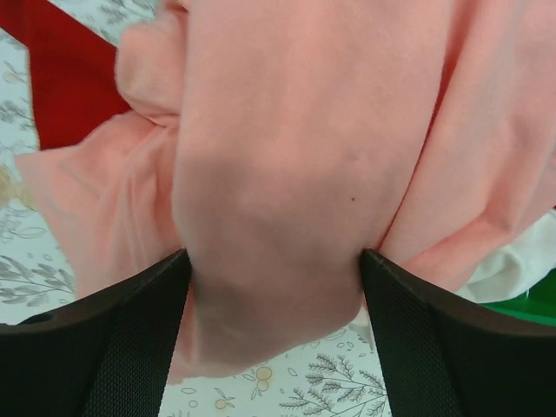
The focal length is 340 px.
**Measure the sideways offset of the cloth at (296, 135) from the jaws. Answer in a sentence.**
To line the gripper up with the cloth at (296, 135), it needs to move 0.008 m to the right.

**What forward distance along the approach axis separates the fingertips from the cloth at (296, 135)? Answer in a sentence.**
Looking down the gripper's axis, the fingertips are behind the cloth at (296, 135) by 0.020 m.

